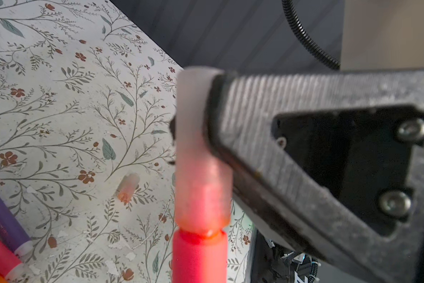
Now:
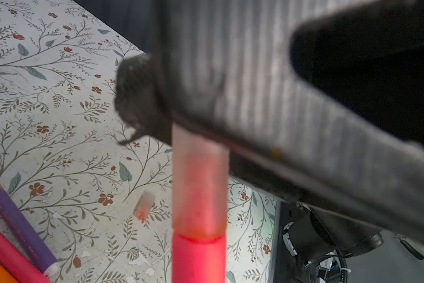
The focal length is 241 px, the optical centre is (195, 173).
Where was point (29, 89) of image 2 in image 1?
[2, 45]
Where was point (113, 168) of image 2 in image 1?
[96, 144]
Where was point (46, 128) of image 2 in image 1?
[21, 92]
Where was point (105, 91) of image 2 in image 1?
[90, 59]
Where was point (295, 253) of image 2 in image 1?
[273, 245]
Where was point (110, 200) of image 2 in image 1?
[91, 178]
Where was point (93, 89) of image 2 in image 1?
[76, 55]
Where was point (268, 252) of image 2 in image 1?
[248, 242]
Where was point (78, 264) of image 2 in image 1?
[53, 244]
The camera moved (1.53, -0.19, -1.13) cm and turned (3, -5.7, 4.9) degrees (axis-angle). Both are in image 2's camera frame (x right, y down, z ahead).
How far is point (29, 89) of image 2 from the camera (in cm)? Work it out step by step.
In image 1: (2, 45)
Lens distortion: small, but non-square pixels can throw off triangulation
Depth by eye ≈ 35.1 cm
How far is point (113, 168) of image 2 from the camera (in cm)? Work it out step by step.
In image 1: (96, 144)
Lens distortion: small
Without the rotation = (96, 144) rotated by (-3, 5.7, -4.9) degrees = (122, 165)
Disparity in x = 122 - 113 = 9 px, too small to triangulate
Depth by eye ≈ 33.8 cm
